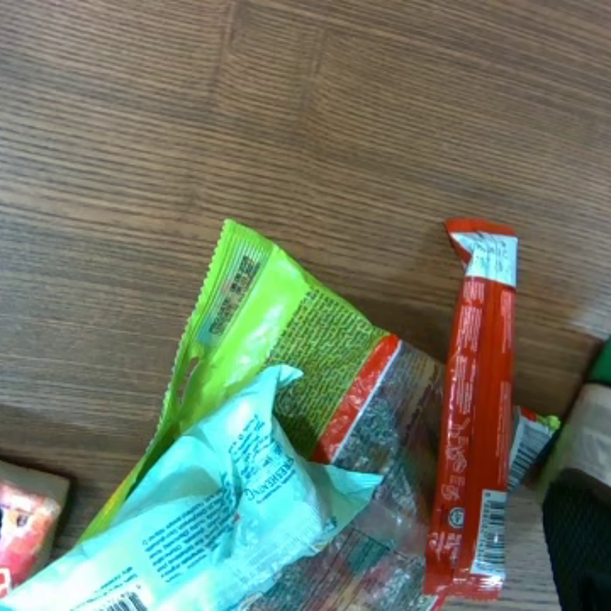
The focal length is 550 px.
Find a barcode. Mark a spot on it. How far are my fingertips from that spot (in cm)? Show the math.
Where the fingertips would meet: pixel (269, 501), depth ≈ 9.5 cm
Barcode: pixel (494, 499), depth ≈ 21.2 cm
Forward = object depth - fingertip depth = 21.2 - 9.5 = 11.7 cm
Right of the fingertips ≈ 8.6 cm
Down from the fingertips ≈ 4.1 cm
Distance = √(forward² + right² + down²) = √(11.7² + 8.6² + 4.1²) = 15.1 cm
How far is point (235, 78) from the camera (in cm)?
21.6
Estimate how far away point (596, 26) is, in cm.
24.9
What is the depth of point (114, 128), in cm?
20.8
